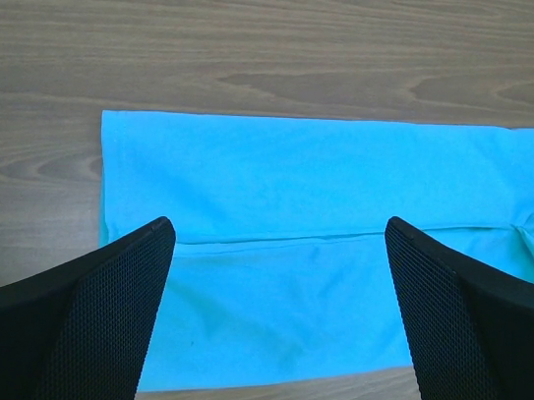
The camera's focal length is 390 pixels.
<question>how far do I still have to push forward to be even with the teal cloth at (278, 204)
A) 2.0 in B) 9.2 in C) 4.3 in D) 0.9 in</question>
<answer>C</answer>
